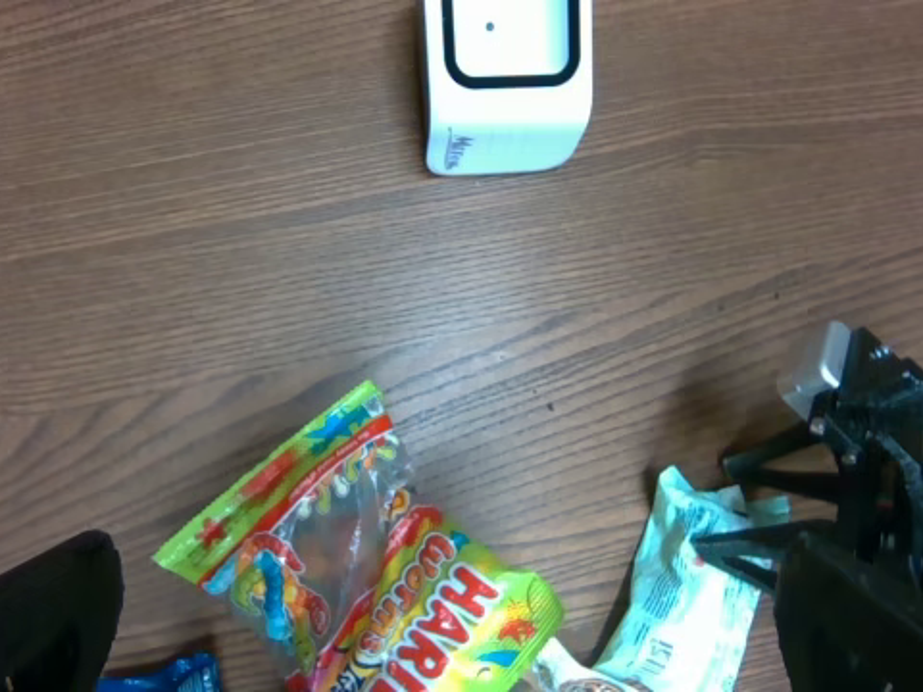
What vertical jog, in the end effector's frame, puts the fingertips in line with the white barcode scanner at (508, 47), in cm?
up by 7.0
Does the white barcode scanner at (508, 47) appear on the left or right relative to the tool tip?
right
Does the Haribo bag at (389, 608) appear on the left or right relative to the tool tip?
left
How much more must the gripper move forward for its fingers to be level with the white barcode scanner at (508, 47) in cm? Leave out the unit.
28.8
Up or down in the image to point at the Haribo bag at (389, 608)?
down
